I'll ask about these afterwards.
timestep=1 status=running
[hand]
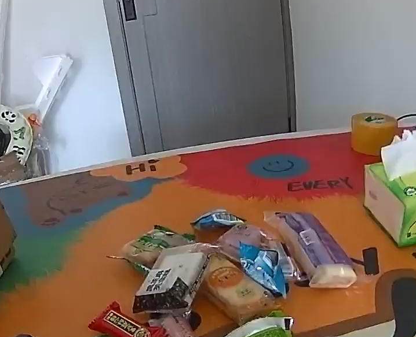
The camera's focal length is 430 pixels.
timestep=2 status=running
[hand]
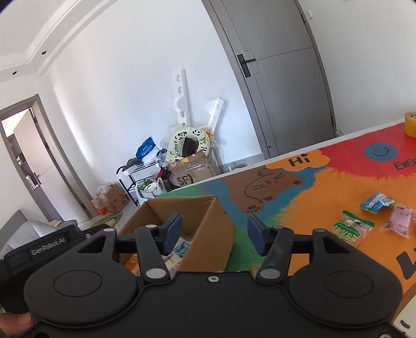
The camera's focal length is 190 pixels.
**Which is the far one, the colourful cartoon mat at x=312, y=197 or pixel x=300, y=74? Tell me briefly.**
pixel x=300, y=74

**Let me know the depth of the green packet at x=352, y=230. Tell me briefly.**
Around 0.7 feet.

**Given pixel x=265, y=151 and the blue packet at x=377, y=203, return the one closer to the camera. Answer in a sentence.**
It's the blue packet at x=377, y=203.

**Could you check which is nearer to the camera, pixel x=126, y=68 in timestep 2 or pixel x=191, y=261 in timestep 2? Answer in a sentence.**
Pixel x=191, y=261 in timestep 2 is closer.

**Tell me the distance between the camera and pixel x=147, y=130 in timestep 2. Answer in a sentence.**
I'd say 6.5 feet.

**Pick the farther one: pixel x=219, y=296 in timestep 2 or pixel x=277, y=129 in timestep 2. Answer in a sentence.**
The farther one is pixel x=277, y=129 in timestep 2.

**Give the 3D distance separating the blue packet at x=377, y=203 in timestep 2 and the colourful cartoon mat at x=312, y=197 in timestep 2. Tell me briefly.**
~0.4 feet

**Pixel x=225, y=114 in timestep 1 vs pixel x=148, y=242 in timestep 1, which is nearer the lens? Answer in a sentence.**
Pretty sure it's pixel x=148, y=242 in timestep 1.

